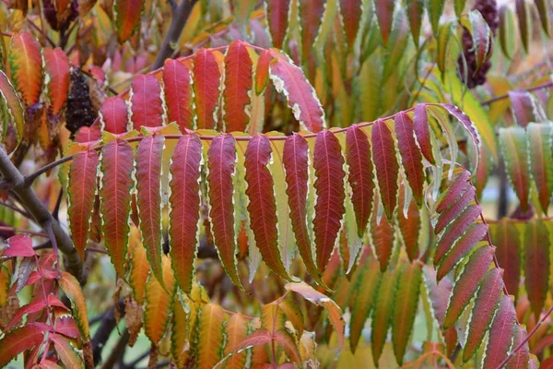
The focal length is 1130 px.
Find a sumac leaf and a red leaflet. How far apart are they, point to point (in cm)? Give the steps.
Sumac leaf: pixel (328, 195), depth: about 75.2 cm
Red leaflet: pixel (185, 208), depth: about 74.4 cm
Offset across the image: about 9.5 cm
Depth offset = 75.2 - 74.4 = 0.8 cm
Distance = sqrt(offset across the image^2 + depth offset^2) = sqrt(9.5^2 + 0.8^2) = 9.5 cm
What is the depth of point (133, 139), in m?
0.777
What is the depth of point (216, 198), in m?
0.745
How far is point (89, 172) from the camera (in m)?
0.767
